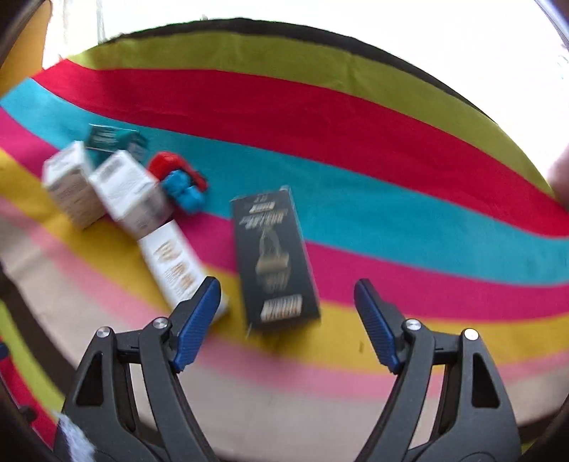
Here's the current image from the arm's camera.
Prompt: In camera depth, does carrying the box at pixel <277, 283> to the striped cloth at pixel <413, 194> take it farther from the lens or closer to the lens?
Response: farther

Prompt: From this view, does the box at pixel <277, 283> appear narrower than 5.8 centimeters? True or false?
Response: True.

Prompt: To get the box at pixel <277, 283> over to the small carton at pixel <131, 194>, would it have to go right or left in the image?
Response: left

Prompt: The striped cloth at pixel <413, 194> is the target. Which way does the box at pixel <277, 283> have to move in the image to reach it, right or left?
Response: right

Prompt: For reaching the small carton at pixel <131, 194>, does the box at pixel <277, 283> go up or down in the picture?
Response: up

